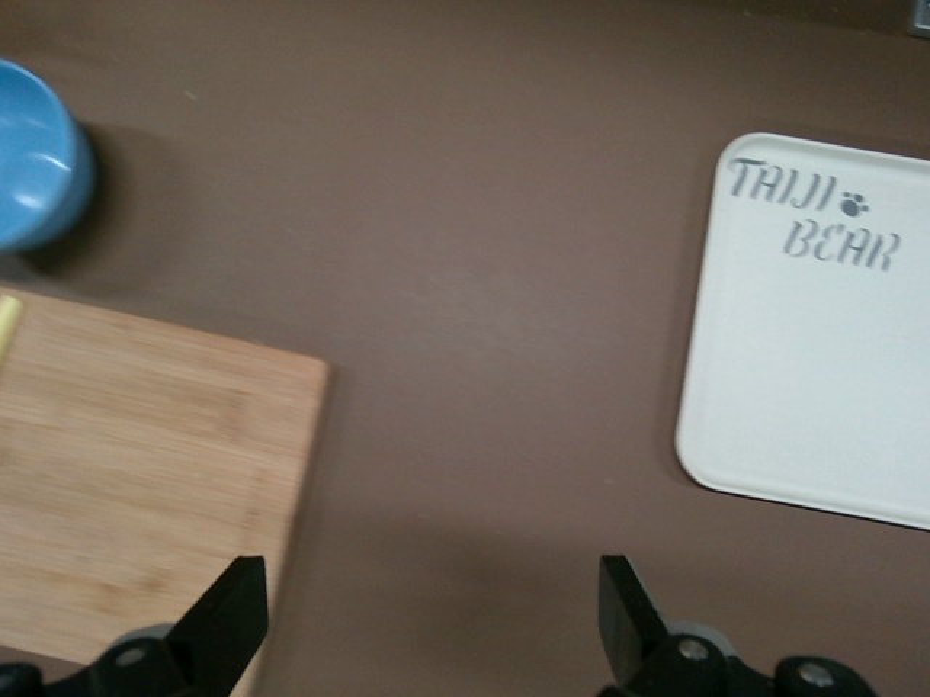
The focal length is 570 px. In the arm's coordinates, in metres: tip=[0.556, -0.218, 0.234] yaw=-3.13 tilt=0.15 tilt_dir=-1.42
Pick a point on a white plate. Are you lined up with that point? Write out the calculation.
White plate: pixel (805, 402)
Where the gripper would land: (464, 461)
Gap right in the image ≈ 0.248 m
Gap up in the image ≈ 0.036 m
Image right, in the arm's axes = (cos(yaw), sin(yaw)) = (cos(-3.13), sin(-3.13)) = (-1.000, -0.012)
Image up, in the arm's axes = (-sin(yaw), cos(yaw)) = (0.012, -1.000)
Move = gap right × image right + gap up × image up = 0.248 × (-1.000, -0.012) + 0.036 × (0.012, -1.000) = (-0.248, -0.039) m
Target = tip + move = (0.556, -0.218) + (-0.248, -0.039) = (0.308, -0.257) m
Length of the move = √((-0.248)² + (-0.039)²) = 0.251 m
Lined up (within 0.02 m)? 0.251 ≥ 0.02, so no
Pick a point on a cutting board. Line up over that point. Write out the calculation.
Cutting board: pixel (156, 439)
Where the gripper would land: (464, 461)
Gap right in the image ≈ -0.219 m
Gap up in the image ≈ 0.022 m
Image right, in the arm's axes = (cos(yaw), sin(yaw)) = (cos(-3.13), sin(-3.13)) = (-1.000, -0.012)
Image up, in the arm's axes = (-sin(yaw), cos(yaw)) = (0.012, -1.000)
Move = gap right × image right + gap up × image up = -0.219 × (-1.000, -0.012) + 0.022 × (0.012, -1.000) = (0.219, -0.019) m
Target = tip + move = (0.556, -0.218) + (0.219, -0.019) = (0.775, -0.237) m
Length of the move = √(0.219² + (-0.019)²) = 0.220 m
Lined up already (within 0.02 m)? 0.220 ≥ 0.02, so no
